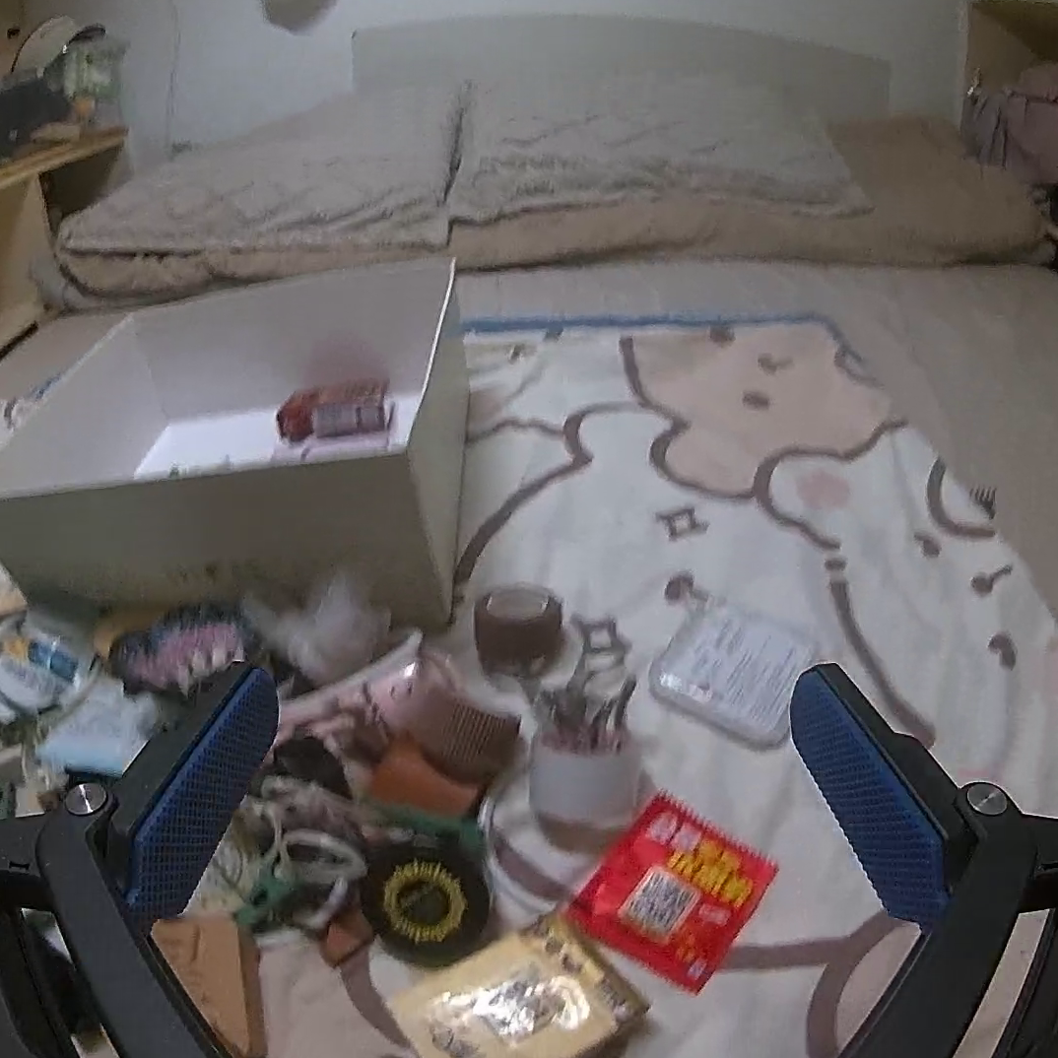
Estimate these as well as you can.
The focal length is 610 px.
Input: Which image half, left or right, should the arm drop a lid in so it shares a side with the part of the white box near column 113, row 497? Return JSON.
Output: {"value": "left"}
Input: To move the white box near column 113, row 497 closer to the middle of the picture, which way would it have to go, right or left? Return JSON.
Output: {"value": "right"}
